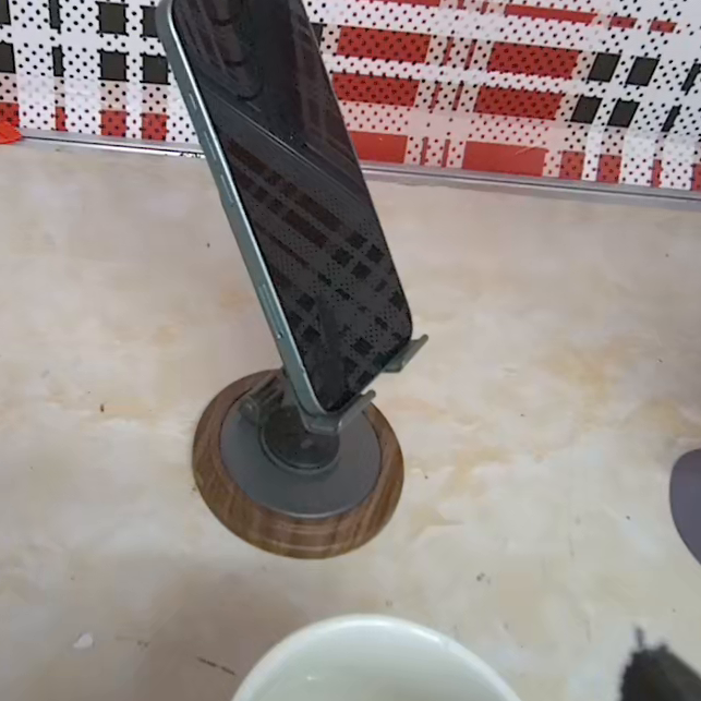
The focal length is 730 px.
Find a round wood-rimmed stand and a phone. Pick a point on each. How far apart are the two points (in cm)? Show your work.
Round wood-rimmed stand: pixel (301, 490), depth ~ 30.5 cm
Phone: pixel (236, 26), depth ~ 25.3 cm
Gap in the image plane ~ 16.6 cm
Depth gap = 30.5 - 25.3 = 5.2 cm
Total distance = sqrt(gap in the image plane**2 + depth gap**2) = sqrt(16.6**2 + 5.2**2) = 17.4 cm
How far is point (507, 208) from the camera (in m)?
0.512
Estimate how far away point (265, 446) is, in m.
0.317
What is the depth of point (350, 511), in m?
0.303
